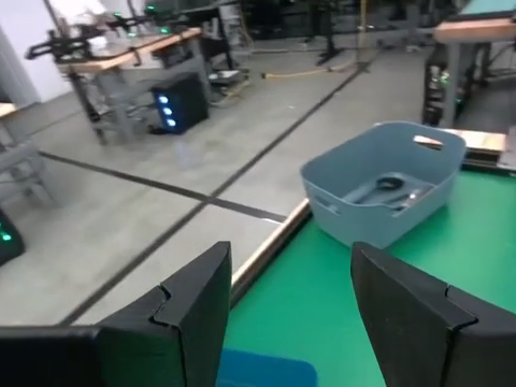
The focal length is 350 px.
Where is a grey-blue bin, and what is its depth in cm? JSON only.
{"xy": [359, 219], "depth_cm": 52.6}
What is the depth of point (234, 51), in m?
5.102
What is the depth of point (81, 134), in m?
3.959
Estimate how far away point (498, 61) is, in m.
2.630
